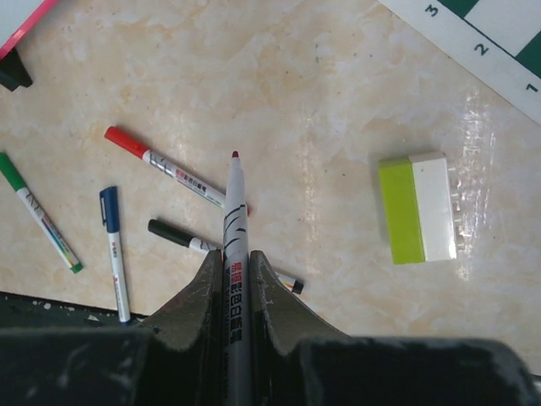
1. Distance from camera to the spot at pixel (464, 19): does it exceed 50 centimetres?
no
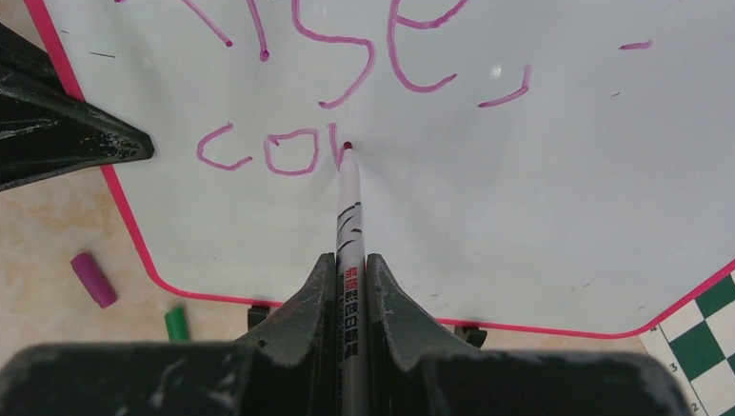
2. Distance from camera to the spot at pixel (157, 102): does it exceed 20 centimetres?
no
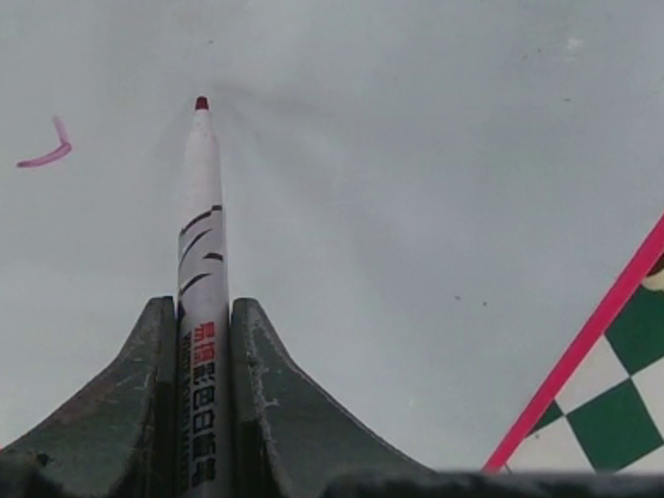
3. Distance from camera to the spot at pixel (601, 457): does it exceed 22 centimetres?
yes
